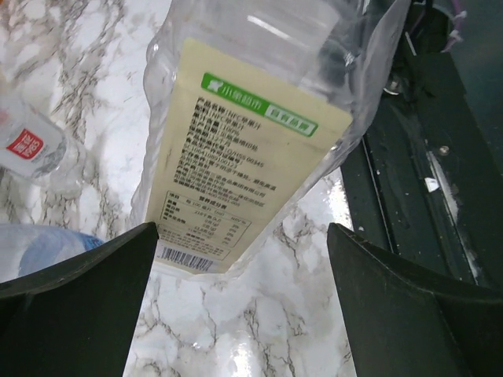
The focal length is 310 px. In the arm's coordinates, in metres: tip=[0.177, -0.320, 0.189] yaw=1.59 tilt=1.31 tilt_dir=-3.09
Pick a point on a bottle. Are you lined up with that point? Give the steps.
Bottle: at (37, 151)
Going straight down, the gripper lands at: (240, 231)
Error right in the picture ~ -0.209 m
Error up in the picture ~ 0.111 m
Picture right, in the arm's axes = (cos(yaw), sin(yaw)) = (cos(1.59), sin(1.59)) = (-0.019, 1.000)
Picture up, in the arm's axes = (-sin(yaw), cos(yaw)) = (-1.000, -0.019)
Move = error right * picture right + error up * picture up = -0.209 * (-0.019, 1.000) + 0.111 * (-1.000, -0.019) = (-0.107, -0.211) m
New position = tip + move = (0.177, -0.320) + (-0.107, -0.211) = (0.070, -0.531) m
Distance to move = sqrt((-0.107)**2 + (-0.211)**2) = 0.237 m
Lined up (within 0.02 m)? 0.237 >= 0.02, so no
